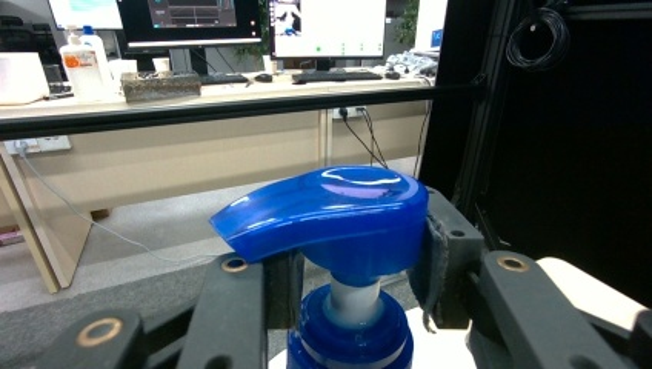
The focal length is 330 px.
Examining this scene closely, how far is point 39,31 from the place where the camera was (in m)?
4.180

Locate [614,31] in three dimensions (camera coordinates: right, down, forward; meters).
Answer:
(0.813, -0.432, 0.935)

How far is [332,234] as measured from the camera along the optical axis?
74 mm

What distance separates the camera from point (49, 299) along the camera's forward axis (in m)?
1.325

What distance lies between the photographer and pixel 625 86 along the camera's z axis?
0.936m

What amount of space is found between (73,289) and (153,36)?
1136 millimetres

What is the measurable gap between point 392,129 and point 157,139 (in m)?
1.099

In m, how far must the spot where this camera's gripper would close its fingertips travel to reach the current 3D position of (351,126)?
1.520

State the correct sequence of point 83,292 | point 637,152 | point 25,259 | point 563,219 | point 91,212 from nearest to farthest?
point 637,152 < point 563,219 < point 83,292 < point 25,259 < point 91,212

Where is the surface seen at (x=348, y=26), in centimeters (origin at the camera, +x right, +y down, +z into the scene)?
(11.3, -79.8, 167.8)

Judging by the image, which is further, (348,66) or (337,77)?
(348,66)

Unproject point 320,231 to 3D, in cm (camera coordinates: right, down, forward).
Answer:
(-0.1, 1.0, 7.4)

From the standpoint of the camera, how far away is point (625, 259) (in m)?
1.023

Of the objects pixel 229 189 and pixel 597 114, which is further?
pixel 229 189

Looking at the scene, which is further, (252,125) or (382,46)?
(382,46)

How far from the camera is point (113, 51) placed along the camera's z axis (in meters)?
3.743

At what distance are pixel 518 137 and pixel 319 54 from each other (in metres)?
1.010

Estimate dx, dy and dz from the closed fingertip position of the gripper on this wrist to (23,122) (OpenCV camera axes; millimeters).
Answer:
(-644, -139, 582)

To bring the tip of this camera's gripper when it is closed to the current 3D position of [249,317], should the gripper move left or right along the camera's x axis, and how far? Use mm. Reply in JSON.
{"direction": "left", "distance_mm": 23}

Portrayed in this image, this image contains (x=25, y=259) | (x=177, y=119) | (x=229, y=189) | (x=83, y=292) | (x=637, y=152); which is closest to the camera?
(x=177, y=119)

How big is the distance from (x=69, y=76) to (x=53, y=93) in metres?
0.243

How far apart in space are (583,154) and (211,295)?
1.315 metres

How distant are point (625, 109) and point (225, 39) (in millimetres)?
1569

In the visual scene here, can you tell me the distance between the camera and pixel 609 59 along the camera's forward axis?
3.130 ft

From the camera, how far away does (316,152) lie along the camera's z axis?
5.329ft

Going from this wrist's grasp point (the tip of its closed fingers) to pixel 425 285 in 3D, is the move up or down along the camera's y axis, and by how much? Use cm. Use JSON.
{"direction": "down", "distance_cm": 1.9}

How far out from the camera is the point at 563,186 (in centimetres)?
114.2
